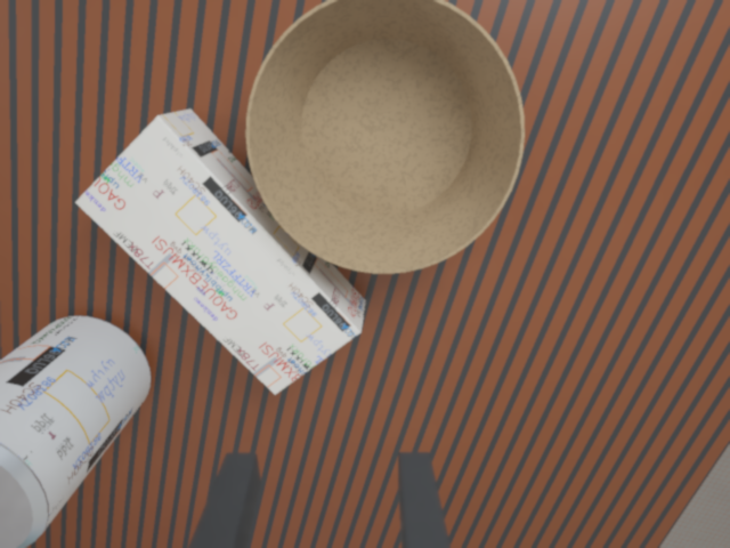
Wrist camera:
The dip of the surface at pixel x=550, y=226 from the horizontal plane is 0°.
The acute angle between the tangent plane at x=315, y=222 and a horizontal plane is 72°.
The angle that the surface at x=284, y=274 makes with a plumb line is 90°.
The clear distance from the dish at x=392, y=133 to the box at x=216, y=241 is 14 mm.
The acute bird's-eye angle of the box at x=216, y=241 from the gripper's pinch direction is 50°.
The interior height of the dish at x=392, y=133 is 45 mm.
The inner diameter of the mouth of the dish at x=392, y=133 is 113 mm.
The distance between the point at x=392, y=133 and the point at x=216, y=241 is 102 mm.
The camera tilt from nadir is 22°.
